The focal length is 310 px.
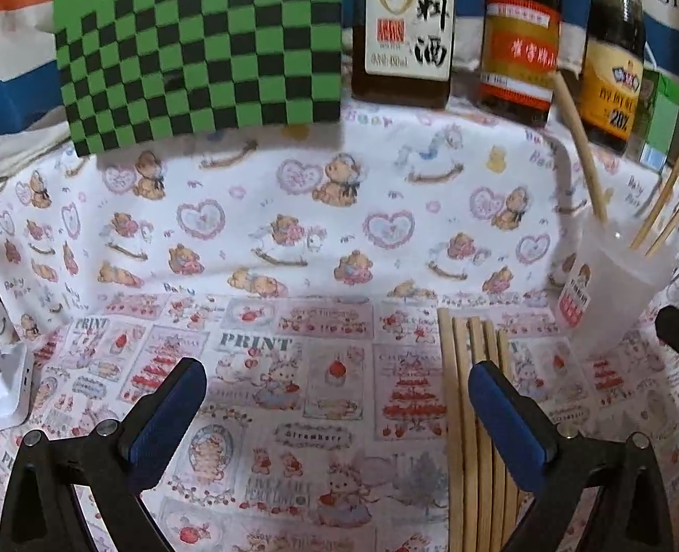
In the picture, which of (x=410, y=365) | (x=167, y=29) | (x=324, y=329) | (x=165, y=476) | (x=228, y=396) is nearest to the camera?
(x=167, y=29)

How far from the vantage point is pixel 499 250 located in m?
0.23

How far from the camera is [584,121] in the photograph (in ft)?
0.63

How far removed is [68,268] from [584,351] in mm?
473

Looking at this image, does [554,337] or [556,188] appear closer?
[556,188]

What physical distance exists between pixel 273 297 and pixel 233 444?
0.413ft

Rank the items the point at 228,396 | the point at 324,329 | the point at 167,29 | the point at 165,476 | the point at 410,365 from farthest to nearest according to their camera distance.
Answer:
the point at 324,329, the point at 410,365, the point at 228,396, the point at 165,476, the point at 167,29

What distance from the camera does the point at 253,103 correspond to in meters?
0.14

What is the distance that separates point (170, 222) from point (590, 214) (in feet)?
1.05

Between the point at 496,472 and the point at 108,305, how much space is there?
331 mm

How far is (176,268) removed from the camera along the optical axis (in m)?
0.23

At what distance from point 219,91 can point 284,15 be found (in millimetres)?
51

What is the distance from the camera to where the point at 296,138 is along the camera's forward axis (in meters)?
0.17

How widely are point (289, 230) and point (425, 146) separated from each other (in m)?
0.11

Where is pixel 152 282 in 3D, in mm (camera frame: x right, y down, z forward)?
(-162, 7, 237)

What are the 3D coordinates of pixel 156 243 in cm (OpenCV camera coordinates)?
(-14.1, -2.4, 21.1)

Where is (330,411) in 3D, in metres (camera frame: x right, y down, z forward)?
(-0.005, 0.082, 0.176)

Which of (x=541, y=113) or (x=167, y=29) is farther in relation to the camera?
(x=541, y=113)

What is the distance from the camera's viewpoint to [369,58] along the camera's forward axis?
0.17 metres

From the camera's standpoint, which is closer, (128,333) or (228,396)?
(228,396)

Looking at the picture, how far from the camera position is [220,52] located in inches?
4.54

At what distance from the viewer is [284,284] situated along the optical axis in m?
0.25

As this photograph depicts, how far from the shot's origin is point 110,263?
0.714 feet
